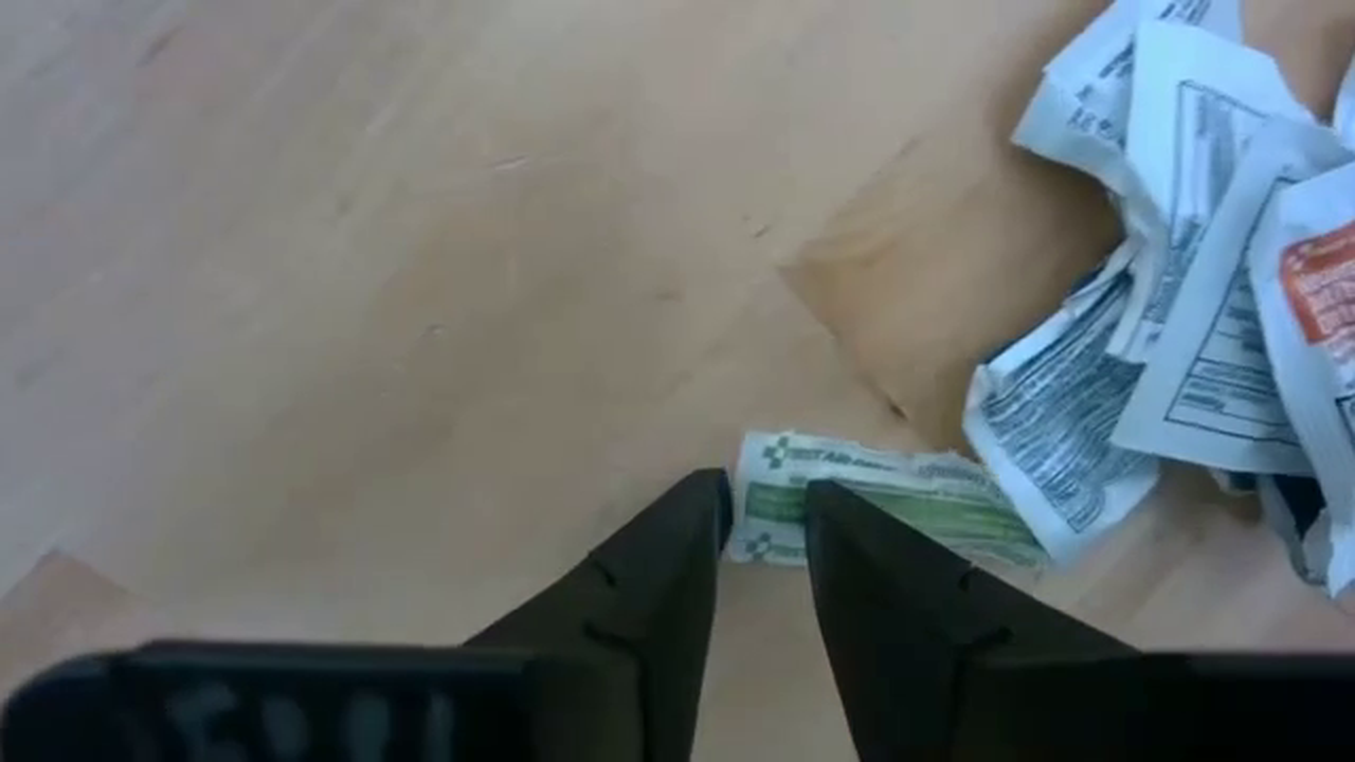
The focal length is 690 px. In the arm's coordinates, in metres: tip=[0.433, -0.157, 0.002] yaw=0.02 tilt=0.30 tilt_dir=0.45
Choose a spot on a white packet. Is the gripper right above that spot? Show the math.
White packet: at (1207, 415)
Going straight down, the gripper lands at: (746, 507)
Gap right in the picture: about 0.051 m
Gap up in the picture: about 0.019 m
Picture right, in the arm's axes = (cos(yaw), sin(yaw)) = (cos(0.02), sin(0.02)) = (1.000, 0.020)
Picture up, in the arm's axes = (-sin(yaw), cos(yaw)) = (-0.020, 1.000)
Move = gap right * picture right + gap up * picture up = 0.051 * (1.000, 0.020) + 0.019 * (-0.020, 1.000) = (0.051, 0.020) m
Goal = tip + move = (0.433, -0.157) + (0.051, 0.020) = (0.484, -0.137) m
Distance to move = sqrt(0.051^2 + 0.020^2) = 0.055 m
Lined up (within 0.02 m)? 0.055 >= 0.02, so no
